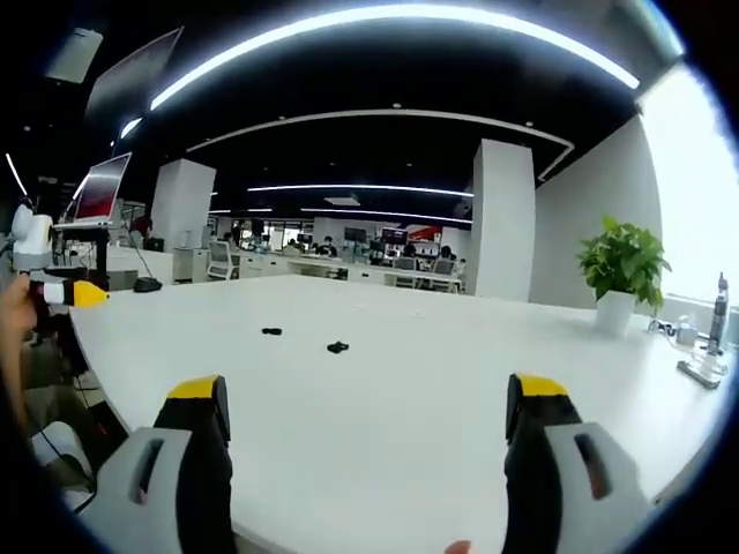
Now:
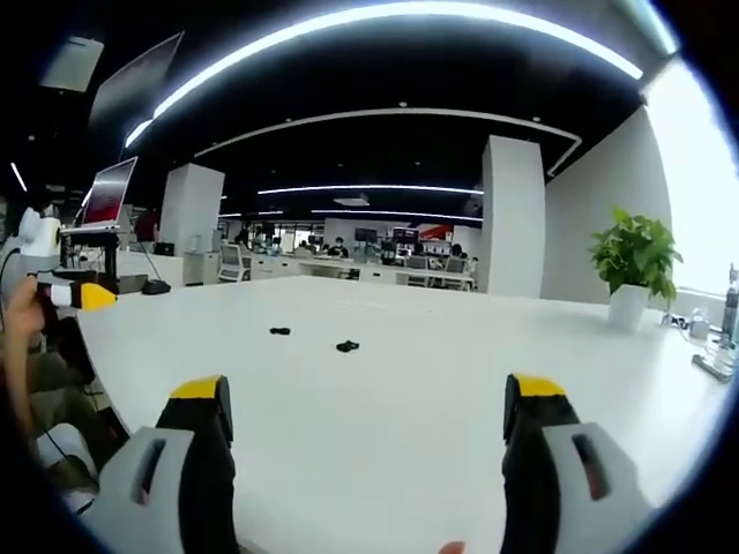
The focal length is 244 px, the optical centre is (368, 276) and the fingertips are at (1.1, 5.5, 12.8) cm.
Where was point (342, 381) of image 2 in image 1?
[336, 382]
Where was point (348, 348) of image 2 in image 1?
[339, 349]
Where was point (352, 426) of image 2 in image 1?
[347, 425]
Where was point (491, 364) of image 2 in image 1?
[480, 367]
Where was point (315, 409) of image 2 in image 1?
[310, 408]
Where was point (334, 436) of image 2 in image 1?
[329, 434]
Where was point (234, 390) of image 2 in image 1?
[231, 391]
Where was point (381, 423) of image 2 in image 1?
[375, 421]
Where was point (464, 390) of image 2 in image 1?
[455, 392]
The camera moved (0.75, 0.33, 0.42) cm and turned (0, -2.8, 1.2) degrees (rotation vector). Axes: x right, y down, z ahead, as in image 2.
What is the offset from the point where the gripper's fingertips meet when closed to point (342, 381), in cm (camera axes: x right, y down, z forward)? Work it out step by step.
Match in image 1: (336, 382)
Lens distortion: small
With the camera's turn undone = (336, 382) rotated by (0, 2.8, -1.2) degrees = (350, 382)
Parallax in x = 350 - 342 = 8 px, too small to triangulate
Depth by eye ~ 24.7 cm
Right of the camera ~ -2.9 cm
Down from the camera ~ 11.4 cm
Offset = (right, down, depth) - fingertips = (-2.9, 11.4, 24.7) - (1.1, 5.5, 12.8) = (-4.0, 5.9, 11.9) cm
Would closing now pinch that exact spot? no
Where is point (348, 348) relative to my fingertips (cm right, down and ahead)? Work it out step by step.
Match in image 1: (339, 349)
Lens distortion: small
With the camera's turn undone = (339, 349) rotated by (0, 2.8, -1.2) degrees = (353, 349)
Parallax in x = 353 - 348 = 5 px, too small to triangulate
Depth by eye ~ 34.2 cm
Right of the camera ~ -2.9 cm
Down from the camera ~ 10.5 cm
Offset = (right, down, depth) - fingertips = (-2.9, 10.5, 34.2) - (1.1, 5.5, 12.8) = (-4.0, 5.0, 21.4) cm
Would closing now pinch that exact spot? no
